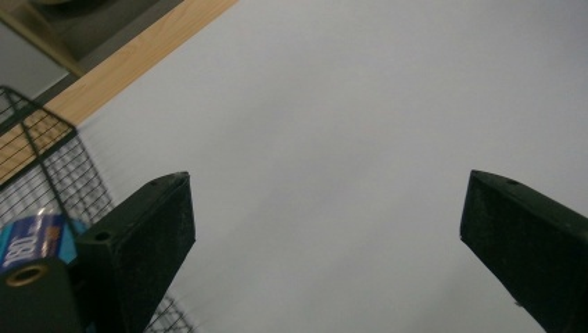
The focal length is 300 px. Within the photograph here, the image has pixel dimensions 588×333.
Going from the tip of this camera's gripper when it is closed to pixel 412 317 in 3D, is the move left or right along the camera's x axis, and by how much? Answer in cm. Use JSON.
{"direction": "right", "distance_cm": 7.0}

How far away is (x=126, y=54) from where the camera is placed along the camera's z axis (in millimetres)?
382

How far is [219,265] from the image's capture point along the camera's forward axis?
0.241 metres

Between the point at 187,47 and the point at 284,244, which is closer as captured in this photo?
the point at 284,244

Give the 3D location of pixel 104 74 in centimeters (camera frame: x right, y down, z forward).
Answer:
(-23.5, -11.5, 37.1)

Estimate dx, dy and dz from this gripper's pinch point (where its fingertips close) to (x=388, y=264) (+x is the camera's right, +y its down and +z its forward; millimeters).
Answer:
(59, 63, 103)

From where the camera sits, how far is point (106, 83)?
363mm

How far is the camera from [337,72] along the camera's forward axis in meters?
0.291

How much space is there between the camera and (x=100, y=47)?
3.989 ft

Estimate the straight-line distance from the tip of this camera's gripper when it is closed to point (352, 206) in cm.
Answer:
13.2

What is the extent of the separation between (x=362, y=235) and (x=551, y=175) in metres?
0.144

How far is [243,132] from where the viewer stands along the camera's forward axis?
0.938 ft

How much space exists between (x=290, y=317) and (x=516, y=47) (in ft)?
0.971

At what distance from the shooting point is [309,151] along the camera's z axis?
0.868 feet

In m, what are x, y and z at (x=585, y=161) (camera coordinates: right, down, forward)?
(0.212, -0.004, 0.217)

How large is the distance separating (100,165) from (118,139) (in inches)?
1.26

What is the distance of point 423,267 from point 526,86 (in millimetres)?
175

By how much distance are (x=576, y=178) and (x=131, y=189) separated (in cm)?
36.5

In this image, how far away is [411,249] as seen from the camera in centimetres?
21.8

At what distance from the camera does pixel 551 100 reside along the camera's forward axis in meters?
0.240

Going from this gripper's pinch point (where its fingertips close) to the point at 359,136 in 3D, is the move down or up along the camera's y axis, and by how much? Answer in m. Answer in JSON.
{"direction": "up", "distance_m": 0.033}

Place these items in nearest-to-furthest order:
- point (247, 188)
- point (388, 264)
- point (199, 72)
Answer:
point (388, 264) < point (247, 188) < point (199, 72)

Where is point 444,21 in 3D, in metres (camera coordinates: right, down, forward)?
(0.146, -0.141, 0.290)

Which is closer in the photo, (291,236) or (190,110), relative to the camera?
(291,236)

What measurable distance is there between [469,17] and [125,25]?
135.8cm

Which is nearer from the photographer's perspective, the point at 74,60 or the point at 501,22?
the point at 501,22

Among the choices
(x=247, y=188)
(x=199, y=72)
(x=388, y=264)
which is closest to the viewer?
(x=388, y=264)
